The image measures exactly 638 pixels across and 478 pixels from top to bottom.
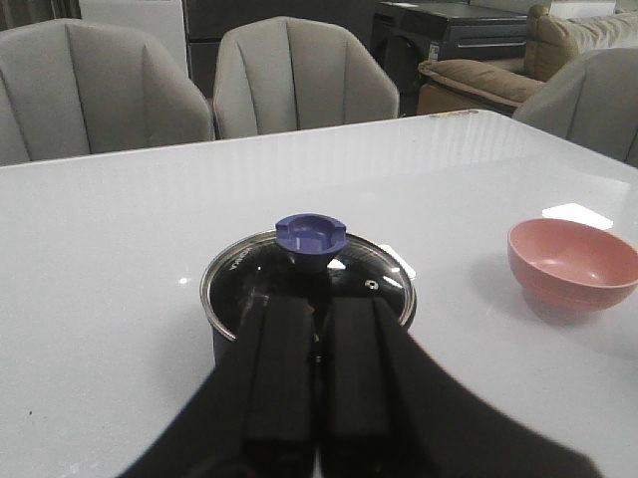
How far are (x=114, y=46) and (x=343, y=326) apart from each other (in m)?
1.128

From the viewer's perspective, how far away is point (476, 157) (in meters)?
0.894

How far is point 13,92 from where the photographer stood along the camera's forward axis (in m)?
0.975

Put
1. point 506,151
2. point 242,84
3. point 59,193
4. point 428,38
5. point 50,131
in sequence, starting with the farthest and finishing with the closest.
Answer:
point 428,38
point 242,84
point 50,131
point 506,151
point 59,193

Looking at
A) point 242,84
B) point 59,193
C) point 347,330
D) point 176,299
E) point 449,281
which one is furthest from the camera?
point 242,84

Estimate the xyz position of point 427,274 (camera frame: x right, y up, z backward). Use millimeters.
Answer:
(125, -67, -569)

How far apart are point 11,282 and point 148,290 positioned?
14.7cm

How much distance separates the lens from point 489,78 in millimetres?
1758

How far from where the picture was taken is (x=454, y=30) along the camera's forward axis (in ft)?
6.577

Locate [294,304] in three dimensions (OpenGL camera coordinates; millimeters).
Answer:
(-6, -20, -113)

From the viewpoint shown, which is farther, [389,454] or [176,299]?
[176,299]

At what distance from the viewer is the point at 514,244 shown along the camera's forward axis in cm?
54.8

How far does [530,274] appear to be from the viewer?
19.57 inches

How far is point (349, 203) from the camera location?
28.30 inches

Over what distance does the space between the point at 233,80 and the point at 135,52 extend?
0.713 ft

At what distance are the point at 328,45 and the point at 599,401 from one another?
1.056m

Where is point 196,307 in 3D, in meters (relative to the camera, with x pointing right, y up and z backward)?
(-0.126, -0.093, -0.501)

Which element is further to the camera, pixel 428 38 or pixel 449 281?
pixel 428 38

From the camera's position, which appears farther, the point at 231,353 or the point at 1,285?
the point at 1,285

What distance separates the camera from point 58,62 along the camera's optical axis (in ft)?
3.382

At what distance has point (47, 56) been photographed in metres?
1.016

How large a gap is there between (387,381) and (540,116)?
114.4 cm

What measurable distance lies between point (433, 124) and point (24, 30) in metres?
0.867
